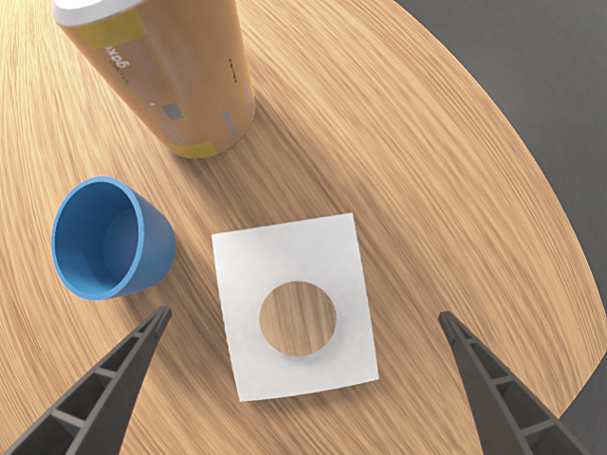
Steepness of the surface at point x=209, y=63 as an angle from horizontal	90 deg
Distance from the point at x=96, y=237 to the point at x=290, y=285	11.9 cm
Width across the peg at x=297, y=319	3.8 cm
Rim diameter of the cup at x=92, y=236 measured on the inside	5.4 cm
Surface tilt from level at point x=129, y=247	0 deg
